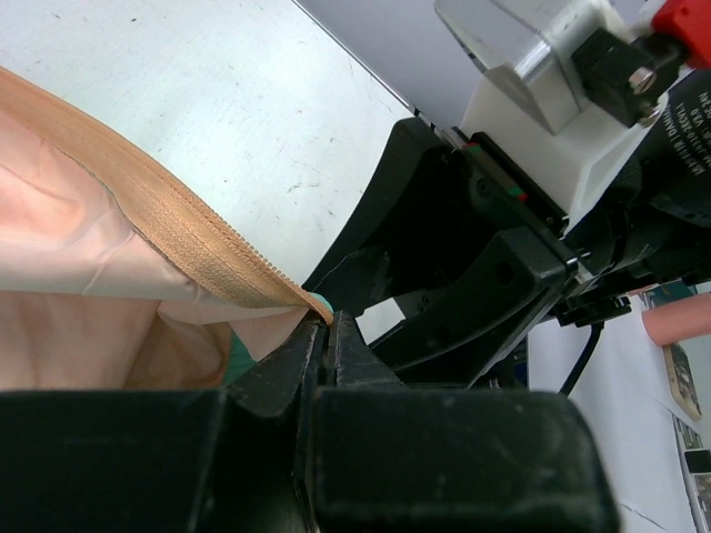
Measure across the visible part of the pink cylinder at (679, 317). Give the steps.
True size ≈ 6.2 cm
Edge pixels: (675, 302), (685, 339)
Size in the image = √((685 − 675)² + (339 − 302)²) = 38 px
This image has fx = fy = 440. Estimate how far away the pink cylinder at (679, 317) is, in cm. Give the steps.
Depth = focal length × true size / size in the image = 440 × 6.2 / 38 = 71.8 cm
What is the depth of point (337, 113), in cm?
42.1
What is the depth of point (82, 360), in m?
0.205
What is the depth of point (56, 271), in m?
0.168
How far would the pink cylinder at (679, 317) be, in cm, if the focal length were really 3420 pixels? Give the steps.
Depth = focal length × true size / size in the image = 3420 × 6.2 / 38 = 558.0 cm
